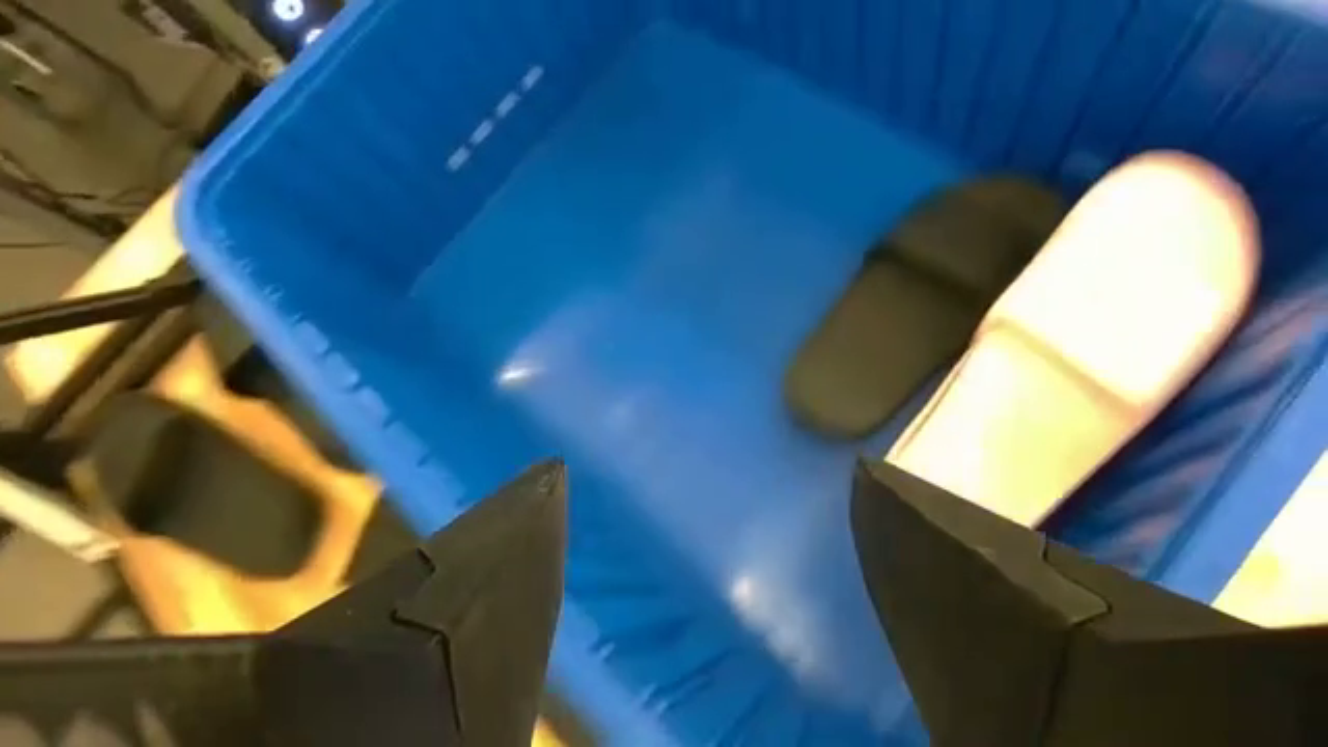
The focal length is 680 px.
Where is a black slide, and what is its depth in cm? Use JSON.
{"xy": [961, 245], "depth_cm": 46.2}
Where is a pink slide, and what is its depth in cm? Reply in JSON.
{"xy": [1113, 320], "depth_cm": 34.1}
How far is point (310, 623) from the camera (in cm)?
6.0
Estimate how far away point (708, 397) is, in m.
0.509
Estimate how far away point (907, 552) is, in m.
0.087
